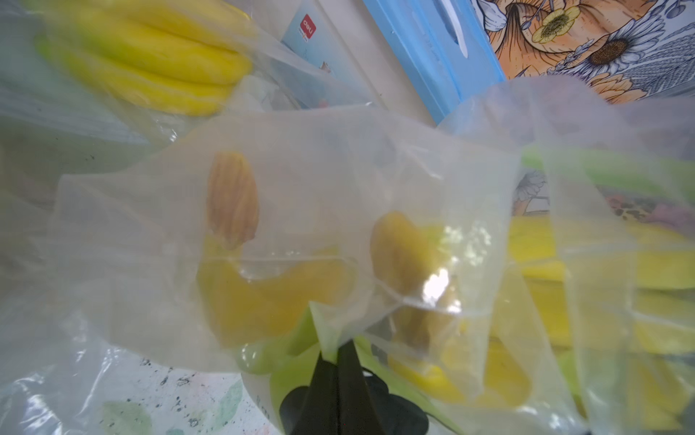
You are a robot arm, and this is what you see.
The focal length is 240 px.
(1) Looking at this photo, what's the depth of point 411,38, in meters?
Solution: Roughly 0.201 meters from the viewpoint.
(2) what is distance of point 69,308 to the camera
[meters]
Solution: Maybe 0.171 meters.
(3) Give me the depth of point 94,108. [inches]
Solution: Point 94,108 sits about 7.9 inches away.
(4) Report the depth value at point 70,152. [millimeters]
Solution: The camera is 188 millimeters from point 70,152.
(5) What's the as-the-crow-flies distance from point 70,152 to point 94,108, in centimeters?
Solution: Best guess: 3.9 centimeters.
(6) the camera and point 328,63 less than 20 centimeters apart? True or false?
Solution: false
